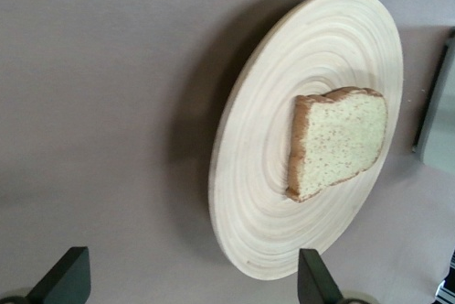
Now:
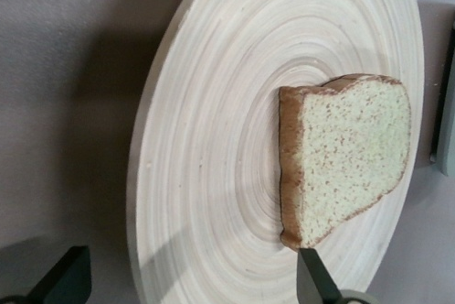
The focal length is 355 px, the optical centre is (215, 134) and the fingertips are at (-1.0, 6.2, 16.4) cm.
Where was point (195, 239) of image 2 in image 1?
[237, 184]
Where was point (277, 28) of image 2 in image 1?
[299, 60]
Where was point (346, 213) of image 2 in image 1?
[331, 181]
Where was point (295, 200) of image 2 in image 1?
[298, 168]
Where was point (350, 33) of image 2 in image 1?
[349, 60]
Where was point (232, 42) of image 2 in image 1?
[271, 72]
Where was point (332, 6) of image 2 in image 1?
[338, 44]
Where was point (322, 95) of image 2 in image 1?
[323, 103]
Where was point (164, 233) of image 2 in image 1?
[224, 178]
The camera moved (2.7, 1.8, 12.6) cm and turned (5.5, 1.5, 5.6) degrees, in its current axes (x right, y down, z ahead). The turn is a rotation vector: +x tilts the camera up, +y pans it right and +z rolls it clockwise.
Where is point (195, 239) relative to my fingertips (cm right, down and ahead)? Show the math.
Match in image 1: (237, 184)
Lens distortion: small
Corrected for the turn = (237, 184) rotated by (-5.5, -1.5, -5.6) degrees = (235, 217)
Parallax in x = 235 - 195 = 40 px
Pixels from centre = 235 - 215 = 20 px
Depth = (focal length * move right - pixels from centre * move ahead) / parallax = (355 * 2.7 - 20 * 12.6) / 40 = (958.5 - 252) / 40 = 706.5 / 40 = 17.7 cm
Right of the camera = (x - centre x) * depth / focal length = (195 - 215) * 17.7 / 355 = -1.0 cm
Down from the camera = (y - centre y) * depth / focal length = (239 - 134) * 17.7 / 355 = 5.2 cm
Offset = (right, down, depth) - fingertips = (-1.0, 5.2, 17.7) - (-1.0, 6.2, 16.4) = (0.0, -1.0, 1.3) cm
Is that point where the fingertips would close? maybe
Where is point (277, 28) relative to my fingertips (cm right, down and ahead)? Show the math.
Match in image 1: (299, 60)
Lens distortion: small
Corrected for the turn = (299, 60) rotated by (-5.5, -1.5, -5.6) degrees = (282, 88)
Parallax in y = 88 - 28 = 60 px
Pixels from centre = 88 - 134 = -46 px
Depth = (focal length * move down - pixels from centre * move ahead) / parallax = (355 * 1.8 - (-46) * 12.6) / 60 = (639 - (-579.6)) / 60 = 1218.6 / 60 = 20.3 cm
Right of the camera = (x - centre x) * depth / focal length = (277 - 215) * 20.3 / 355 = 3.5 cm
Down from the camera = (y - centre y) * depth / focal length = (28 - 134) * 20.3 / 355 = -6.1 cm
Offset = (right, down, depth) - fingertips = (3.5, -6.1, 20.3) - (-1.0, 6.2, 16.4) = (4.5, -12.3, 3.9) cm
Is that point where the fingertips would close? no
